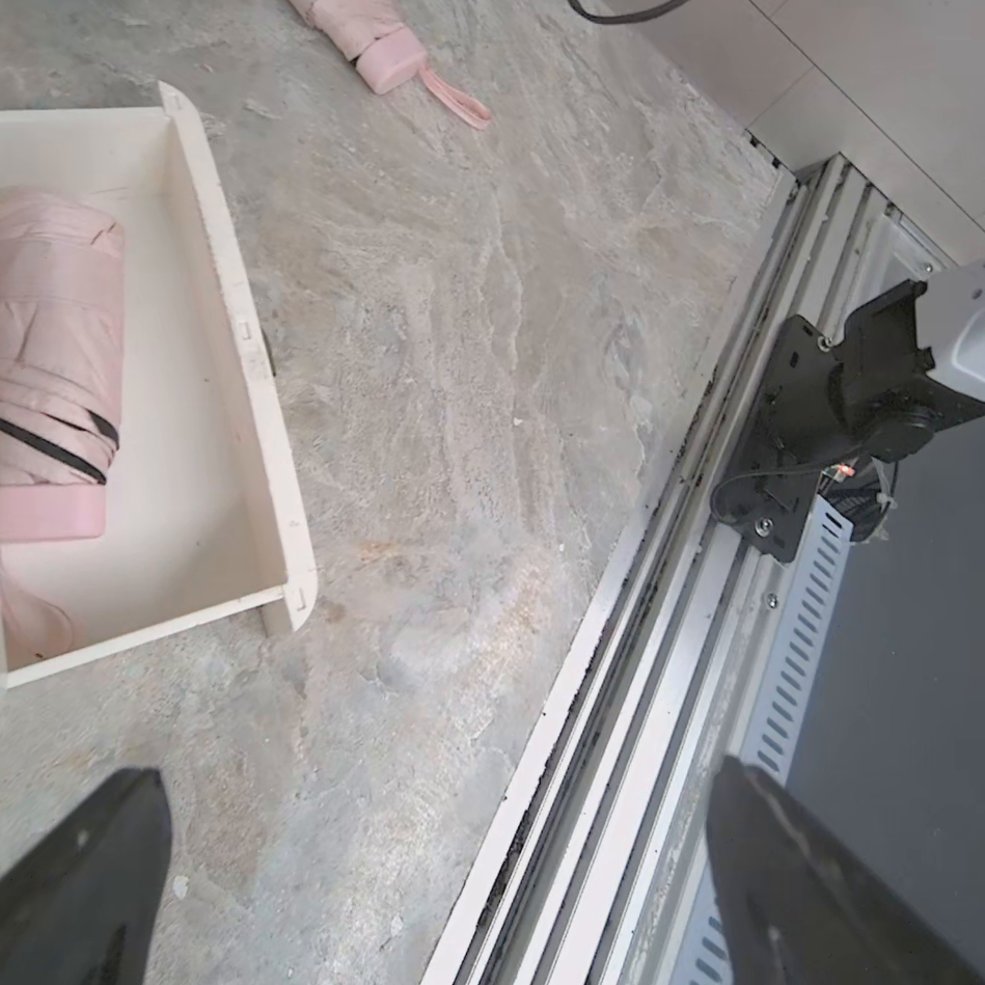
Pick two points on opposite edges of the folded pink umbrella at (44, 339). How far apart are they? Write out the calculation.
True size ≈ 16.1 cm
Endpoints: (35, 541), (52, 194)
Apparent size = √((52 - 35)² + (541 - 194)²) = 347 px
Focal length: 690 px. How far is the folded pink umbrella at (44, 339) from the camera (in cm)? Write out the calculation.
Depth = focal length · true size / apparent size = 690 · 16.1 / 347 = 32.0 cm
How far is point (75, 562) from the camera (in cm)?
34.4
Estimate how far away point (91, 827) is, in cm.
7.9
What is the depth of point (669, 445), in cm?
52.0
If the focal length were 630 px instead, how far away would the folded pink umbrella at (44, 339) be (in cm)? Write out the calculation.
Depth = focal length · true size / apparent size = 630 · 16.1 / 347 = 29.2 cm
